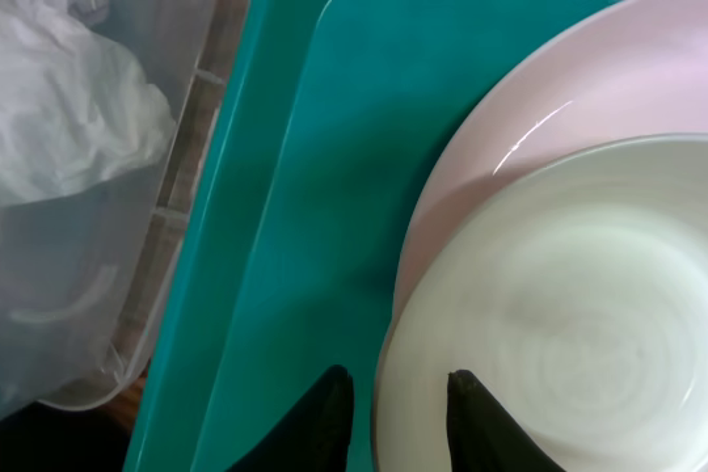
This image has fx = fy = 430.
Question for the scene: gripper goes 2.4 inches ahead in its facing direction — is the plate @ (616, 294) still beyond it? Return a boolean.
=> False
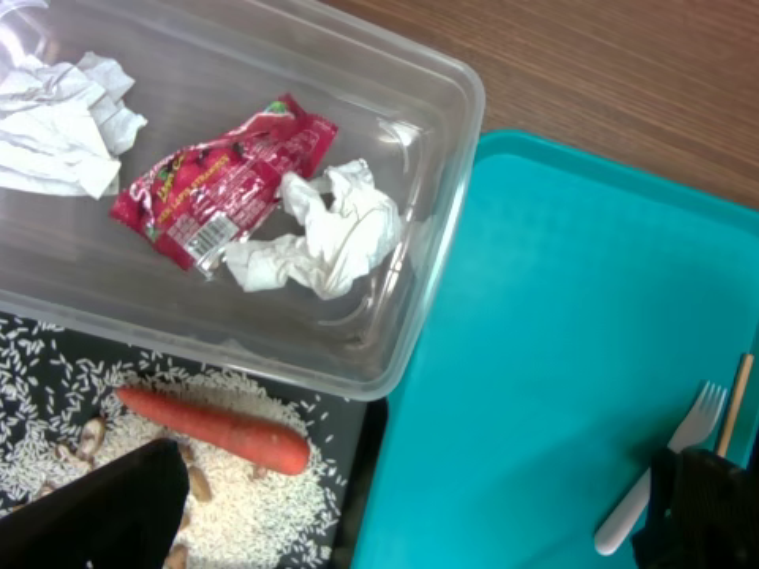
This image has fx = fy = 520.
Question for the scene: gripper goes 20 inches ahead in its facing direction — is the red wrapper still beyond it? Return a boolean.
=> False
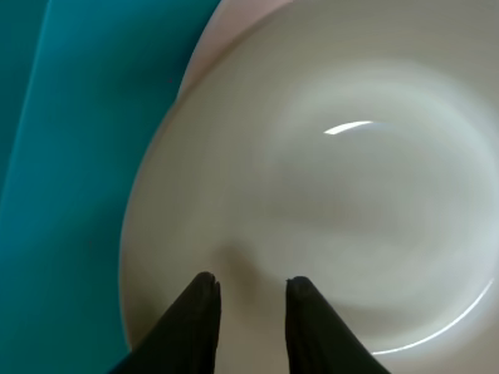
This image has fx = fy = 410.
Question for the scene: gripper goes 0.7 inches ahead in its facing direction — is the white bowl @ (401, 152) still beyond it? Return a boolean.
=> True
